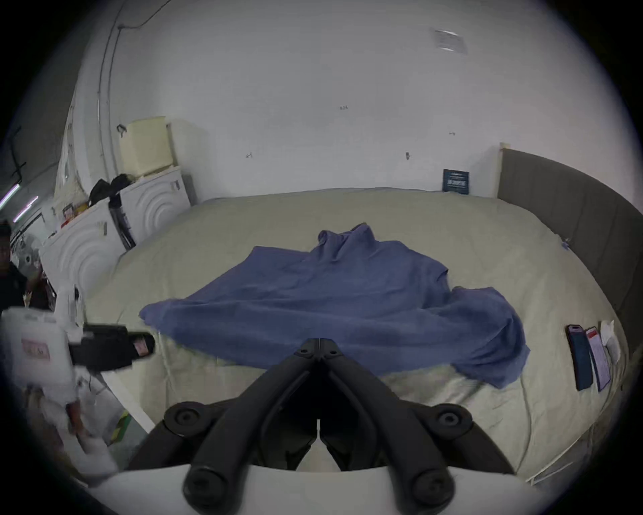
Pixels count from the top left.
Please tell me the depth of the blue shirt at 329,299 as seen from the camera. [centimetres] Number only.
29.9
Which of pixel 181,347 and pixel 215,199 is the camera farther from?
pixel 215,199
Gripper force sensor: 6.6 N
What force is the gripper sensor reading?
6.6 N
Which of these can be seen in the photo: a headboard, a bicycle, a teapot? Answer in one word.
Headboard
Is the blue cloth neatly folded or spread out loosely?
It is spread out loosely and rumpled.
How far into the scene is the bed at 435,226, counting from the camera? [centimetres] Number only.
49.9
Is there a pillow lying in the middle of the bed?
No, there isn't.
